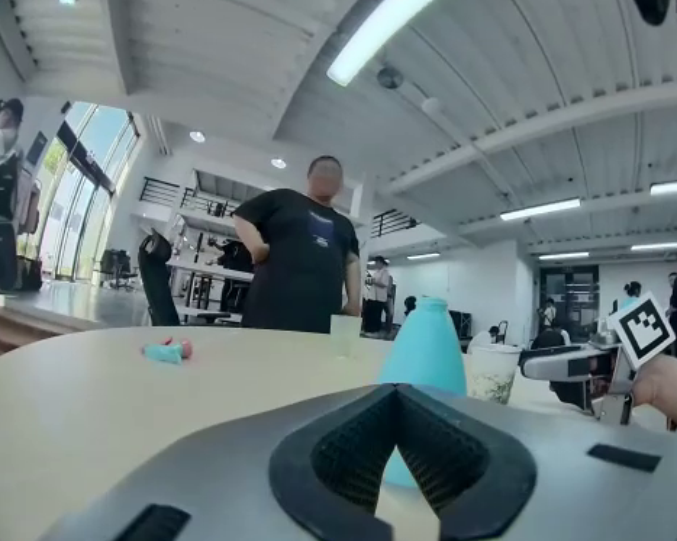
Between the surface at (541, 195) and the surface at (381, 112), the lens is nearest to the surface at (381, 112).
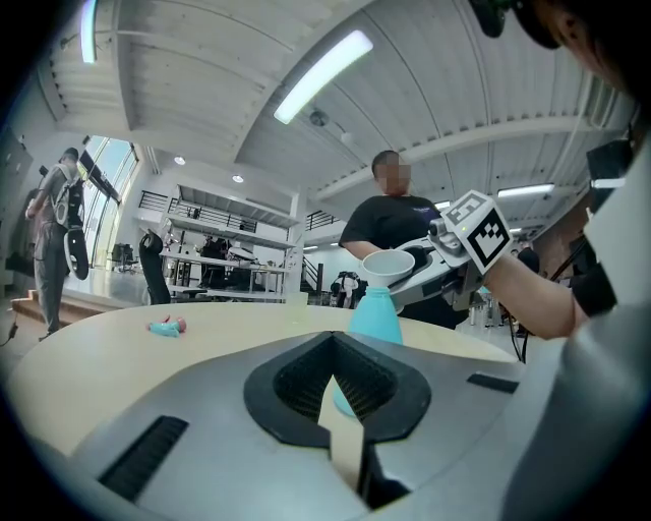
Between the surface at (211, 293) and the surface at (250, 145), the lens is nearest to the surface at (211, 293).
